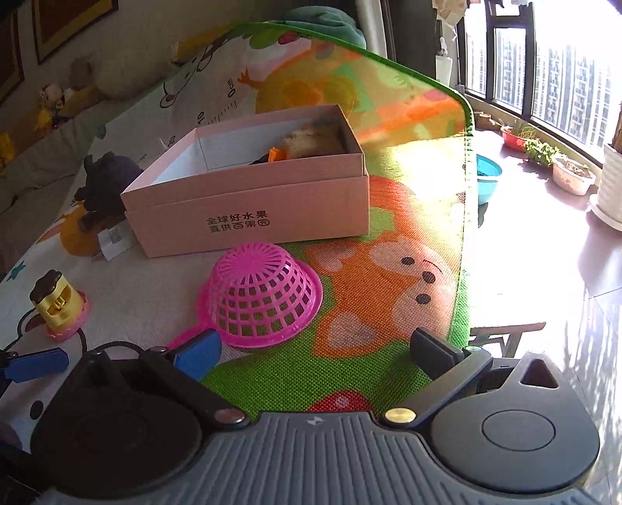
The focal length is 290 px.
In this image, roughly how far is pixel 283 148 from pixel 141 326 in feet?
0.760

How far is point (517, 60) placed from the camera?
1.668 m

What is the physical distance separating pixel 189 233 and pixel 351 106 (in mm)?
321

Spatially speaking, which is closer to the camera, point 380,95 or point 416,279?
point 416,279

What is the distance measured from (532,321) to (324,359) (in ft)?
1.817

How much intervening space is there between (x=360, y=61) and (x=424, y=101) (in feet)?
0.439

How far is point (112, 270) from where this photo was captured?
9.28 inches

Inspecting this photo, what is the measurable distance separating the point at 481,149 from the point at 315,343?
224.8 centimetres

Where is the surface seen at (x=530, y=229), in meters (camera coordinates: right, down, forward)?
(0.983, -0.151, 1.050)

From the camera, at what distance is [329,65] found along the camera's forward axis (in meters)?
0.403

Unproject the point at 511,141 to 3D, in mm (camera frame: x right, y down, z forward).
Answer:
(1527, -937, 1718)

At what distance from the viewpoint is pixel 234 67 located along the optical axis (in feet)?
1.586

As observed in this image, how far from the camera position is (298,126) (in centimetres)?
34.3

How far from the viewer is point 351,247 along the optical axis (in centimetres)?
21.9

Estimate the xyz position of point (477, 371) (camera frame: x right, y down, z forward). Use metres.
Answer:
(0.050, 0.033, 0.074)

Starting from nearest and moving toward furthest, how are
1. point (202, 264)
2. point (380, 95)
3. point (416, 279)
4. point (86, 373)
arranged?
point (86, 373), point (416, 279), point (202, 264), point (380, 95)

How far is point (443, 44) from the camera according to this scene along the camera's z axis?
7.603ft

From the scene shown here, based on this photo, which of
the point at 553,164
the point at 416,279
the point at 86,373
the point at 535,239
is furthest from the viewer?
the point at 553,164

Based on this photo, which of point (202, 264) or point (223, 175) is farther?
point (202, 264)

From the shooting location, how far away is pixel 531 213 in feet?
3.753

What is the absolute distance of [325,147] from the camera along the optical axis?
0.281 metres

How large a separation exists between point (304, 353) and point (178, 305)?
0.337 feet

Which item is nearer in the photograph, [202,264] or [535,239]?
[202,264]
